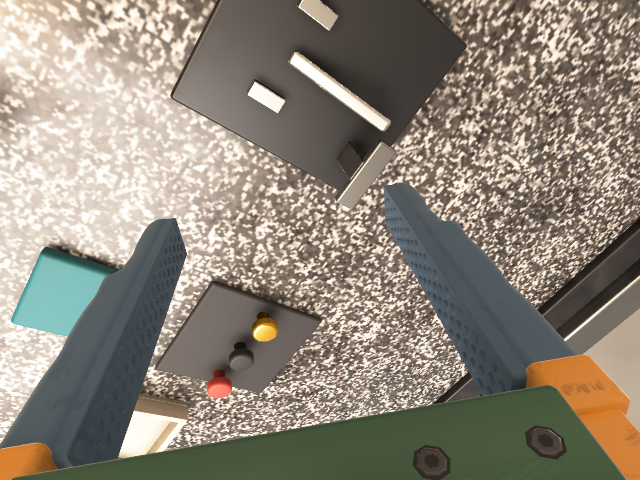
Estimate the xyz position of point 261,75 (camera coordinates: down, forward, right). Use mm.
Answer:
(-124, 317, -44)

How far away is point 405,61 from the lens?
335mm

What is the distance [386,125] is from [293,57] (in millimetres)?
85

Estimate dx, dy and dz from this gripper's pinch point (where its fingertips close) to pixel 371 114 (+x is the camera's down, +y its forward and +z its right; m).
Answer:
(-0.087, 0.151, 0.053)

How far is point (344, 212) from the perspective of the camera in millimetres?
415

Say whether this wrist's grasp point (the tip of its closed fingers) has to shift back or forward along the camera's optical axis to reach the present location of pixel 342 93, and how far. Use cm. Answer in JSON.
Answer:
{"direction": "forward", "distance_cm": 14.6}

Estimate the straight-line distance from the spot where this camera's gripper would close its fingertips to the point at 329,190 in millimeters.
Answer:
234

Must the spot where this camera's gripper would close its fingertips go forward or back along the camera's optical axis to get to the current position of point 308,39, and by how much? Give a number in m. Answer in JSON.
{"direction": "forward", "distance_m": 0.143}

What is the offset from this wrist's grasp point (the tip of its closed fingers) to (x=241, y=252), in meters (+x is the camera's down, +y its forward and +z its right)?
(0.020, 0.247, -0.063)

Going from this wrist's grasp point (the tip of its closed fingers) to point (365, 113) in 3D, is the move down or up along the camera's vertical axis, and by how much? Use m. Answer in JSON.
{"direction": "up", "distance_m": 0.088}

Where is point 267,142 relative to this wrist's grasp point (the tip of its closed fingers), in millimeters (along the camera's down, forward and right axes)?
(-73, 180, -29)

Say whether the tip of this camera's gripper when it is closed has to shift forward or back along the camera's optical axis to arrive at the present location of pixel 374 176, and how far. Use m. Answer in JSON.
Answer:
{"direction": "forward", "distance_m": 0.168}

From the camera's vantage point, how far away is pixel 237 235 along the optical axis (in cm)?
40.2

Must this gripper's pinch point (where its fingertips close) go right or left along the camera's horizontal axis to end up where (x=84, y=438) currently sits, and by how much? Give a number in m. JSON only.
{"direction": "left", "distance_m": 0.031}

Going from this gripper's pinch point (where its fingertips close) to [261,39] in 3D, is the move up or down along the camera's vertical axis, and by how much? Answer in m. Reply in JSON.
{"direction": "up", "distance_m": 0.137}

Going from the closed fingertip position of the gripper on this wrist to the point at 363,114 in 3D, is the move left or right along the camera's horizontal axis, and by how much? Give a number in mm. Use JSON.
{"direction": "right", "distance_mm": 47}

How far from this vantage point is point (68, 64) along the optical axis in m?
0.292

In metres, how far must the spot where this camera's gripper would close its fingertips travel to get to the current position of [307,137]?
0.202
